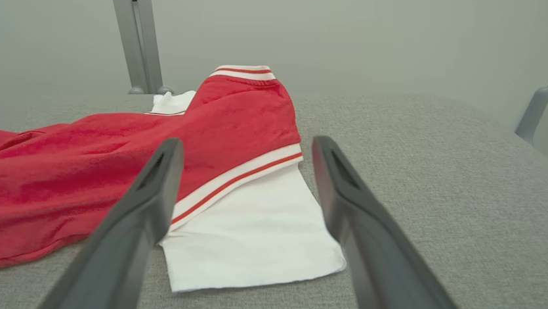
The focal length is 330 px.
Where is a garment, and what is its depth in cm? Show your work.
Pixel: (257, 242)
Opposite edges: (225, 195), (262, 285)
Size in pixels = sqrt((262 - 225)**2 + (285 - 195)**2) = 97 px
Actual size ~ 7.7 cm
Depth = focal length * actual size / size in pixels = 330 * 7.7 / 97 = 26.2 cm
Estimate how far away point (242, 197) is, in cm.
27.4
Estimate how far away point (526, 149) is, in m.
0.36
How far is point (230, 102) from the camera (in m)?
0.29
